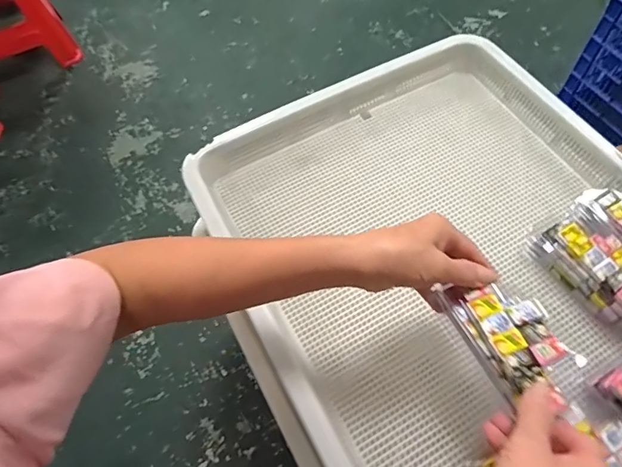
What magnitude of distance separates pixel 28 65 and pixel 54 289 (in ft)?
5.948

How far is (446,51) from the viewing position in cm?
66.7

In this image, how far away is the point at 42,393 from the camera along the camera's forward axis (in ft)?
0.909

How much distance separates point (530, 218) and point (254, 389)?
776mm

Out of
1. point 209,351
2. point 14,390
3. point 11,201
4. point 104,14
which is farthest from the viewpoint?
point 104,14

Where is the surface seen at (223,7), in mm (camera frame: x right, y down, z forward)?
(-361, -944, 1909)

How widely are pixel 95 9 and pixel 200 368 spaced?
5.461 feet

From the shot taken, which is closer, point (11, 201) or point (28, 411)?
point (28, 411)

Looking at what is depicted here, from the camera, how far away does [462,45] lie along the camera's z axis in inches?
26.09

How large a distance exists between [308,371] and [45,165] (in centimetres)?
147.5

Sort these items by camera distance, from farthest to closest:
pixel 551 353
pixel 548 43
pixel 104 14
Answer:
pixel 104 14
pixel 548 43
pixel 551 353

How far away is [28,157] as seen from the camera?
1.581 meters

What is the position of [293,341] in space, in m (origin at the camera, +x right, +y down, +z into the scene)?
(-0.017, 0.104, 0.435)

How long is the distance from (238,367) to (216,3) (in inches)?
60.95

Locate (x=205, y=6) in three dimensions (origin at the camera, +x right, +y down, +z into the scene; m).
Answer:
(-0.441, -0.957, 1.930)

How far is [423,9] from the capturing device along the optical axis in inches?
70.71

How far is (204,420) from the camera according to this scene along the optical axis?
1082mm

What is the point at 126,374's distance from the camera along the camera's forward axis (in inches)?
45.21

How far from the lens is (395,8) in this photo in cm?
181.9

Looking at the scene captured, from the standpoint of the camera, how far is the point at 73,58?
1830mm

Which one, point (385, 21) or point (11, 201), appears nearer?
point (11, 201)

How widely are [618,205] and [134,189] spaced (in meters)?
1.323

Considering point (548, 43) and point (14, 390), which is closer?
point (14, 390)
